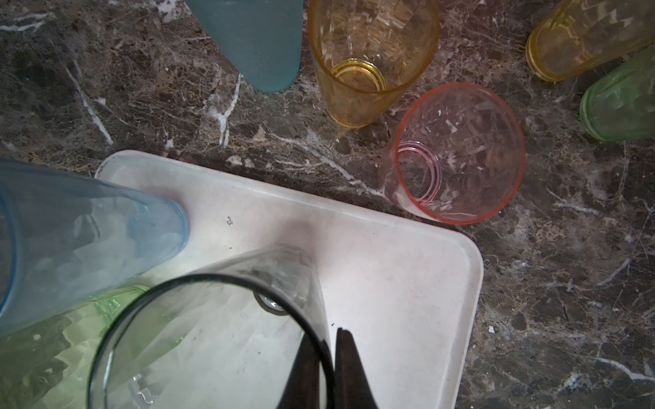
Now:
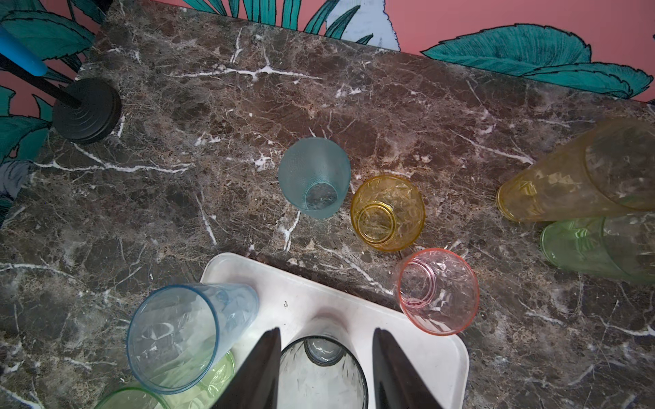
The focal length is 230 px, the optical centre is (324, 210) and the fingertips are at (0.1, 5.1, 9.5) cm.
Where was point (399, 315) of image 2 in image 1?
[392, 220]
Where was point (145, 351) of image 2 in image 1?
out of view
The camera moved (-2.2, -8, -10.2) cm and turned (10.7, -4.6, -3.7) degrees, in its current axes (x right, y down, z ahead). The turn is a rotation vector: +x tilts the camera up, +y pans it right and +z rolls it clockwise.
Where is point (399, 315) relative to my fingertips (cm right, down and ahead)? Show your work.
Same point in image 1: (392, 220)
Lens distortion: small, but non-square pixels can throw off triangulation
Depth by eye ≈ 31.9 cm
Right of the camera ≈ 10.5 cm
Down from the camera ≈ 13.6 cm
Offset = (right, down, depth) - fingertips = (10.5, 13.6, 31.9) - (0.1, 5.1, 9.5) = (10.4, 8.5, 22.4) cm
Between the fingers? no
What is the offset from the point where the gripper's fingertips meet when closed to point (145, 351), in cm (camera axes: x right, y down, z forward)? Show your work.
Same point in image 1: out of view, so can't triangulate
Depth by eye ≈ 20.2 cm
Right of the camera ≈ -15.8 cm
Down from the camera ≈ 11.6 cm
Offset = (right, down, depth) - fingertips = (-15.8, 11.6, 20.2) - (0.1, 5.1, 9.5) = (-15.9, 6.5, 10.7) cm
Between the fingers? no
